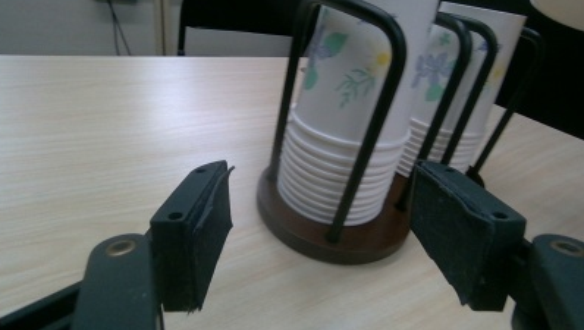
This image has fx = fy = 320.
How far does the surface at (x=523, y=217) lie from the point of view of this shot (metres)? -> 0.065
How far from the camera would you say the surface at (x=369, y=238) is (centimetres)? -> 18.6
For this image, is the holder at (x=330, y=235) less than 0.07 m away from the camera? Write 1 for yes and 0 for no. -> 0
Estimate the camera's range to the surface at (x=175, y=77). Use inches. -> 15.8
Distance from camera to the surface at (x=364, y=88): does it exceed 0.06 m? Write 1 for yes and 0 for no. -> 1
